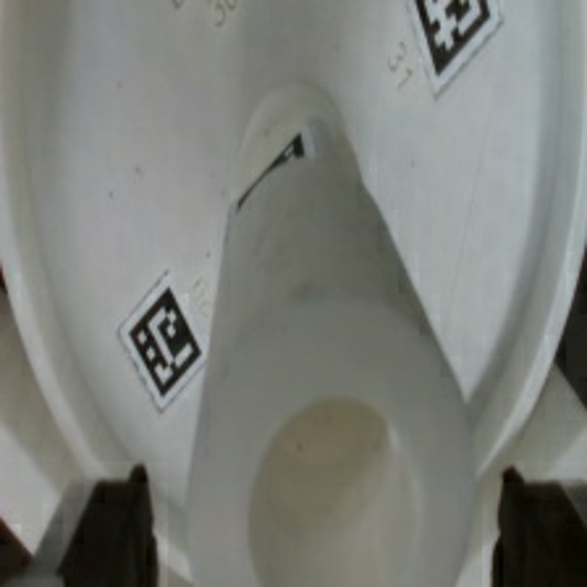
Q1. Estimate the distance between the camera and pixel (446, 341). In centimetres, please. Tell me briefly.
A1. 16.9cm, roughly.

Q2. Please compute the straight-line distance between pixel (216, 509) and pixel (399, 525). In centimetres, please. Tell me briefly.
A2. 2.9cm or so.

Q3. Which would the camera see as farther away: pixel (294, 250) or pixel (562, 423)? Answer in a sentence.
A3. The farther one is pixel (562, 423).

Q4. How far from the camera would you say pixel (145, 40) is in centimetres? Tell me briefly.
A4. Around 14.0cm.

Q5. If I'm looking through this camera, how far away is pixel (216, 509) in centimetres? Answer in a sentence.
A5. It's about 6.0cm away.

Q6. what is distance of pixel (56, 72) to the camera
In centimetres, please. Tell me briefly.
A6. Around 14.1cm.

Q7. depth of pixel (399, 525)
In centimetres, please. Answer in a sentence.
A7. It's 6.7cm away.

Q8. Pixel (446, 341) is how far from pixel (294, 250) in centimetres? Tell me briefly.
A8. roughly 12.3cm

